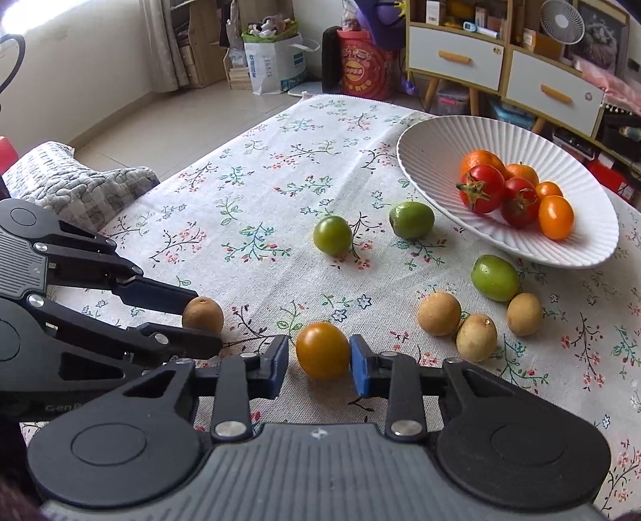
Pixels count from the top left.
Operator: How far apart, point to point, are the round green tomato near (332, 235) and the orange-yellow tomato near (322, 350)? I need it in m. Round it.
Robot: Approx. 0.08 metres.
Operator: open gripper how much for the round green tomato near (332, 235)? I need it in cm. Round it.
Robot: Approx. 3 centimetres.
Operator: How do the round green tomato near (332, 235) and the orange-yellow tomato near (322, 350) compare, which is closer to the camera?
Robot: The orange-yellow tomato.
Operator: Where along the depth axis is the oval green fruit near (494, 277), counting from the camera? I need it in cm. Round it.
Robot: Approx. 16 centimetres.
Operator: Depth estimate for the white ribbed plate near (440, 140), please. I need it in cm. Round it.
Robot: Approx. 25 centimetres.
